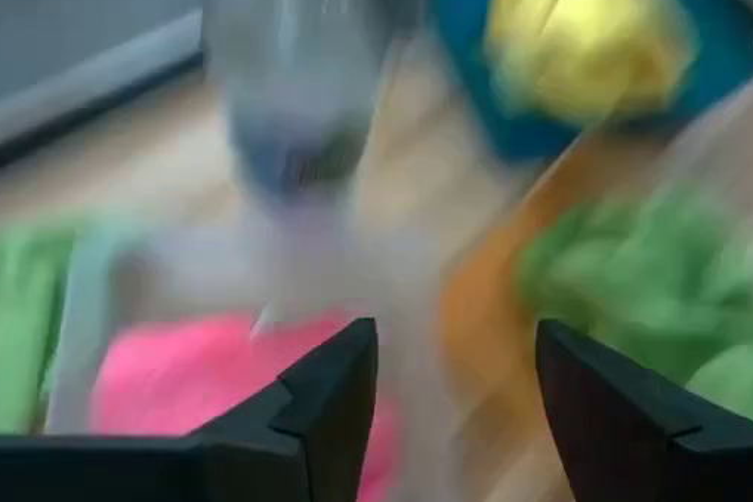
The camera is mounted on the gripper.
Question: What's the horizontal offset of the lime green microfiber towel at (641,271) from the tool tip in this view?
A. 5 inches right
B. 5 inches left
Answer: A.

Question: What's the horizontal offset of the cloth at (187,367) from the tool tip in this view?
A. 5 inches left
B. 5 inches right
Answer: A.

Question: Per the end effector's camera, does it need to go up or down to point at the cloth at (187,367)?
A. up
B. down
Answer: B.

Question: Along the gripper's pointing direction, how far is the fingertip plane from the cloth at (187,367)?
A. 5 inches
B. 3 inches
C. 13 inches
D. 8 inches
Answer: A.

Question: Along the line the hand is pointing, how far ahead of the fingertips does the lime green microfiber towel at (641,271) lie?
A. 16 inches
B. 32 inches
C. 8 inches
Answer: C.

